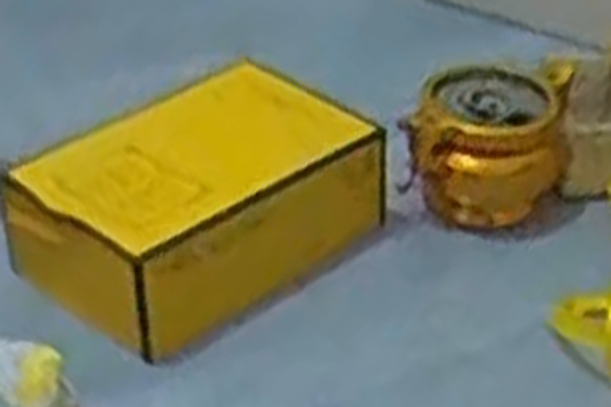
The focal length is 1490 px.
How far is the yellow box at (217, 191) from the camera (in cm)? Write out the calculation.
Edge pixels: (32, 285), (378, 124)
True size ≈ 33.5 cm
Size in pixels = √((378 − 32)² + (285 − 124)²) = 382 px
Distance = focal length × true size / size in pixels = 1490 × 33.5 / 382 = 130.7 cm
